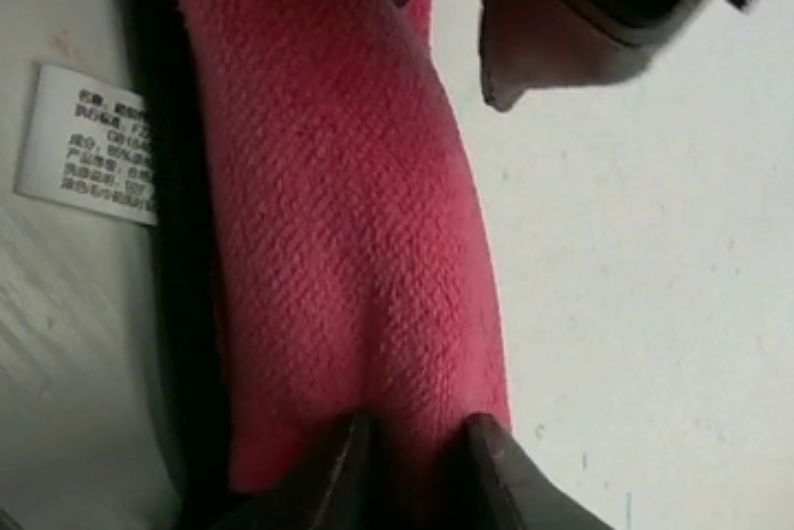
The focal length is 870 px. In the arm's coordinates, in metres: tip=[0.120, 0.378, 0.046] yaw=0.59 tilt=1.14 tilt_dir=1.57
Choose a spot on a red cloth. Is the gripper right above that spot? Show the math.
Red cloth: at (359, 304)
Spot straight below the gripper: (416, 434)
Gap right in the picture ≈ -0.014 m
Gap up in the picture ≈ 0.022 m
Picture right, in the arm's axes = (cos(yaw), sin(yaw)) = (cos(0.59), sin(0.59)) = (0.831, 0.556)
Picture up, in the arm's axes = (-sin(yaw), cos(yaw)) = (-0.556, 0.831)
Move = gap right × picture right + gap up × picture up = -0.014 × (0.831, 0.556) + 0.022 × (-0.556, 0.831) = (-0.024, 0.010) m
Target = tip + move = (0.120, 0.378) + (-0.024, 0.010) = (0.096, 0.388) m
Distance to move = √((-0.024)² + 0.010²) = 0.026 m
Lined up (within 0.02 m)? 0.026 ≥ 0.02, so no
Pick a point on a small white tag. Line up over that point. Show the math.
Small white tag: at (86, 157)
Spot straight below the gripper: (416, 434)
Gap right in the picture ≈ -0.042 m
Gap up in the picture ≈ 0.046 m
Picture right, in the arm's axes = (cos(yaw), sin(yaw)) = (cos(0.59), sin(0.59)) = (0.831, 0.556)
Picture up, in the arm's axes = (-sin(yaw), cos(yaw)) = (-0.556, 0.831)
Move = gap right × picture right + gap up × picture up = -0.042 × (0.831, 0.556) + 0.046 × (-0.556, 0.831) = (-0.060, 0.015) m
Target = tip + move = (0.120, 0.378) + (-0.060, 0.015) = (0.060, 0.393) m
Distance to move = √((-0.060)² + 0.015²) = 0.062 m
Lined up already (within 0.02 m)? 0.062 ≥ 0.02, so no
